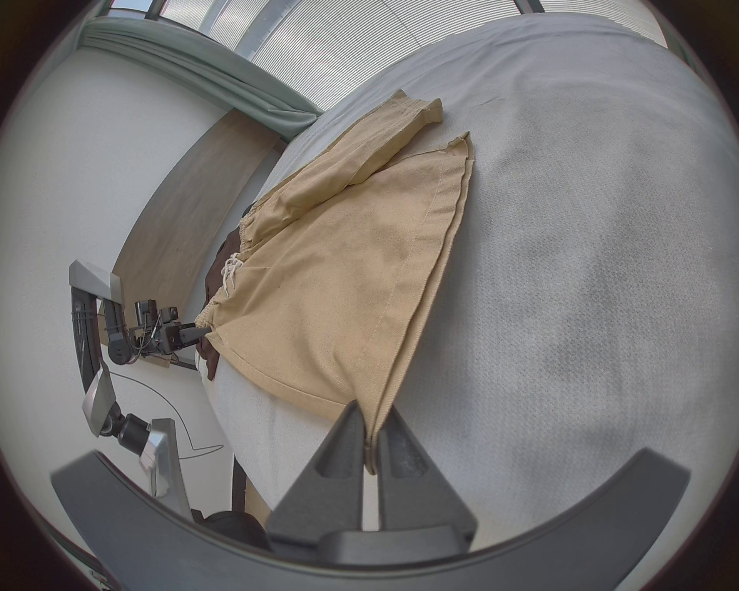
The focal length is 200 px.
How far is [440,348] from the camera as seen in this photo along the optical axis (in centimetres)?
10.2

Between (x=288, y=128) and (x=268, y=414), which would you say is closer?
(x=268, y=414)

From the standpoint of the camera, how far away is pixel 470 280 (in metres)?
0.104

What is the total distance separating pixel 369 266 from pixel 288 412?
0.149 meters

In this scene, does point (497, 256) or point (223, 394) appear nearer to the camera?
point (497, 256)

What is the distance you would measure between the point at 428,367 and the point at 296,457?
13.9 centimetres

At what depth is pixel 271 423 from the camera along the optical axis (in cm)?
17.2

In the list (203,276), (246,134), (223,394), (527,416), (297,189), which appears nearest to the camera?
(527,416)

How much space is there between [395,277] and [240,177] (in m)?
1.252

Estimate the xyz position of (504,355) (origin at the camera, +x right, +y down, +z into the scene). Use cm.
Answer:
(6.4, 2.8, 8.0)

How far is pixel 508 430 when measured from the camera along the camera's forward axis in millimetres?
65

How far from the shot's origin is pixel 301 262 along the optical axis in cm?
21.3

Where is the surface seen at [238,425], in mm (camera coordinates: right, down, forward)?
(-186, 186, 223)

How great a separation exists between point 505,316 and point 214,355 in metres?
0.549

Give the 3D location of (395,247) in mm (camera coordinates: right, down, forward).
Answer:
(18, -32, 130)

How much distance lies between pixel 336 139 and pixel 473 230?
1.311 ft

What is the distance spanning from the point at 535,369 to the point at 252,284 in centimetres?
34.4

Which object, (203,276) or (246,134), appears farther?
(246,134)

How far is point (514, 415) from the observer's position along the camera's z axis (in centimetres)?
6.6

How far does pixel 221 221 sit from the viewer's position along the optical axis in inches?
32.91

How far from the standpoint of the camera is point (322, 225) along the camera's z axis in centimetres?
21.2

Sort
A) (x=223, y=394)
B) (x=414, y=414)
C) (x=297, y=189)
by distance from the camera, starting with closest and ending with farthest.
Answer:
1. (x=414, y=414)
2. (x=297, y=189)
3. (x=223, y=394)

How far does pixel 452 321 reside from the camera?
0.103 m
